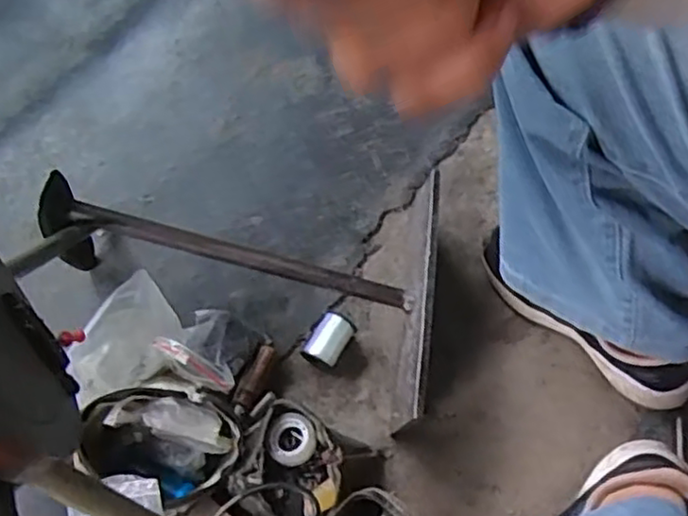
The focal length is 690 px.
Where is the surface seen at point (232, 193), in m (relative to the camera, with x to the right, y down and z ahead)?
(-0.122, -0.071, 0.762)

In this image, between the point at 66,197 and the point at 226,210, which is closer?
the point at 66,197

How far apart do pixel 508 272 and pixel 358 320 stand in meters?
0.163

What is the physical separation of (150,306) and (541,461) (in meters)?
0.401

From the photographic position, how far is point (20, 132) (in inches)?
29.70

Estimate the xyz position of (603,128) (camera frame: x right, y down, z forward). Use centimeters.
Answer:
(15.6, -7.8, 41.6)

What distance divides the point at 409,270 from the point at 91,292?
332mm

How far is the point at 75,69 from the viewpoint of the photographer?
2.604ft

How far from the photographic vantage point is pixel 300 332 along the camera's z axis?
0.712m

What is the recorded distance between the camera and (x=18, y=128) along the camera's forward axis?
2.484 ft

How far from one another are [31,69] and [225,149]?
9.39 inches

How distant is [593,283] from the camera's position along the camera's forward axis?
57.3 centimetres

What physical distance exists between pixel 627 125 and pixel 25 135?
2.042 ft

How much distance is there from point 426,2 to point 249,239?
0.591 metres

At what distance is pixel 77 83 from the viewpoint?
0.786 metres

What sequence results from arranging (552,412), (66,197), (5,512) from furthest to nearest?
(552,412) > (66,197) > (5,512)

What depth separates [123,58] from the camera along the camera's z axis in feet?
2.645

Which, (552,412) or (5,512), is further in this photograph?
(552,412)

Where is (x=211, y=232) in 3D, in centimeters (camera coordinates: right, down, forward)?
(-14.3, -2.7, 74.4)

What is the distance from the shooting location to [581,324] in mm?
629

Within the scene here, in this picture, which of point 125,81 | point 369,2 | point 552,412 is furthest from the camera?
point 125,81

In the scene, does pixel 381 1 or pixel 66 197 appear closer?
pixel 381 1

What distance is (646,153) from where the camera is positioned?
0.416 meters
